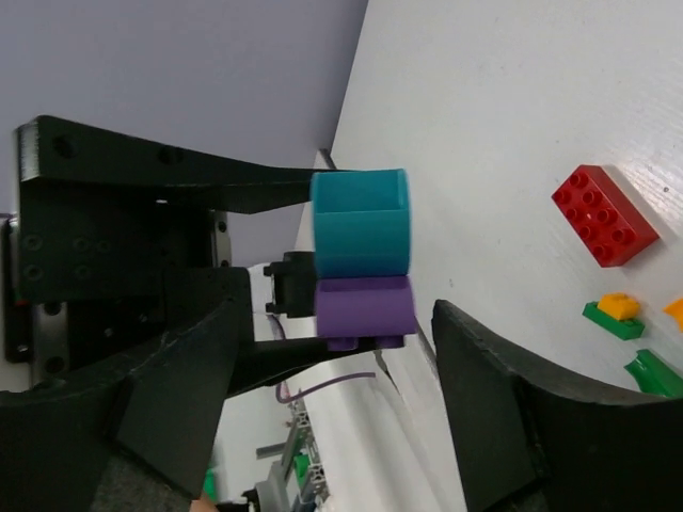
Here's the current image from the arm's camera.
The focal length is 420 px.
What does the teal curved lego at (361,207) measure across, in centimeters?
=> Something like 3.1 cm.
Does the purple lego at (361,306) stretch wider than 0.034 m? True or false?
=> False.
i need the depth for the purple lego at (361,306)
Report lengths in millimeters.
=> The purple lego at (361,306) sits about 134 mm away.
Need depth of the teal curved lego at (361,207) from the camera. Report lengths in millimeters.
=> Looks like 136 mm.
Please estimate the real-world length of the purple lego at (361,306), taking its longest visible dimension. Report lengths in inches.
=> I'd put the purple lego at (361,306) at 1.2 in.
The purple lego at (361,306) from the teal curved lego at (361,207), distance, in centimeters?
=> About 3.2 cm apart.
